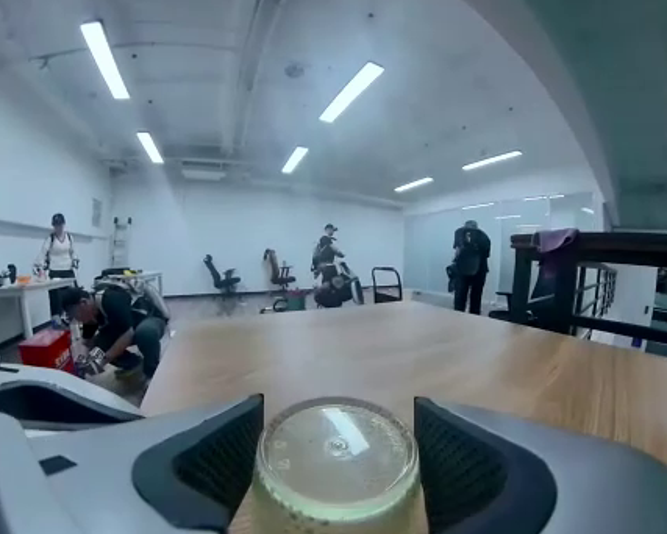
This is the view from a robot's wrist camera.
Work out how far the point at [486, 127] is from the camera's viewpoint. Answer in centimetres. 395.0 cm
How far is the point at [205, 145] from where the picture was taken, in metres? 4.658 m
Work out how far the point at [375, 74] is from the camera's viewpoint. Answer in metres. 2.089 m
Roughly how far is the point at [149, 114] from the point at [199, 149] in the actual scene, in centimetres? 145.6 cm
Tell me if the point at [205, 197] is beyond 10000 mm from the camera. no
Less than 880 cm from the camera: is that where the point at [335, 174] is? yes
